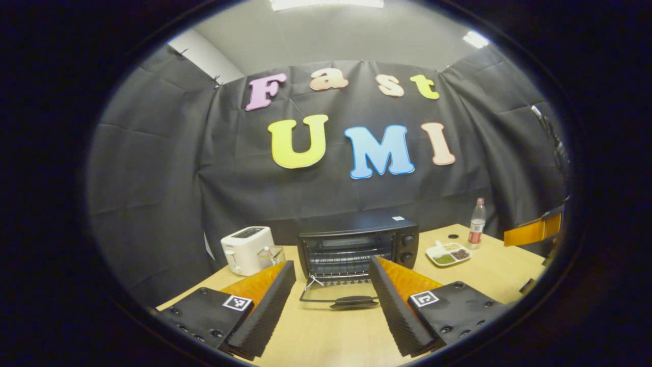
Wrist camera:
Given the spot at pixel <365, 191> and the spot at pixel <266, 254>, return the one closer to the camera.
Answer:
the spot at pixel <266, 254>
Given the spot at pixel <375, 181> and the spot at pixel <420, 248>, return the one closer to the camera.
Answer:
the spot at pixel <420, 248>
Q: distance between the spot at pixel <231, 156> and the spot at pixel <226, 174>?
Answer:
13.2 centimeters
How far from the camera would you say the spot at pixel <231, 156> is?
Answer:
86.2 centimeters
How far do you reckon the spot at pixel <340, 176> is from the spot at pixel <365, 191>?
Answer:
15.9 centimeters
Distance of the spot at pixel <375, 181> relative to the spot at pixel <420, 248>?
Answer:
45.3 centimeters
What's the depth of the spot at pixel <226, 174> in this frame?
Answer:
84.2 centimeters
what depth is the spot at pixel <340, 176> at
Answer:
84.4 centimeters
